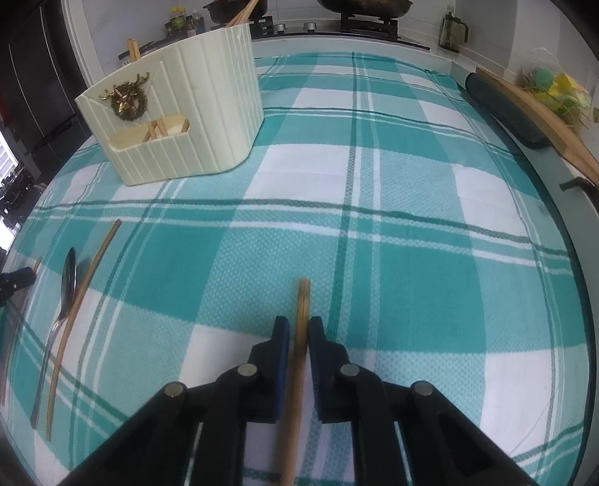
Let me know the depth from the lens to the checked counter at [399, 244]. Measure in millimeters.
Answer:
The camera is 148 mm from the checked counter at [399, 244].
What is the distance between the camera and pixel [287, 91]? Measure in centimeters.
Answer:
The depth is 31.0 cm.
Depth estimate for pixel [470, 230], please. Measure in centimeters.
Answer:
Close to 15.1 cm.
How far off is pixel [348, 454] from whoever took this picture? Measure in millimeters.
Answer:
It's roughly 82 mm from the lens.
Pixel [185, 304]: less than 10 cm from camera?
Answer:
No
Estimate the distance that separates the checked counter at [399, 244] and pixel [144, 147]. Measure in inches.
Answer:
8.9 in
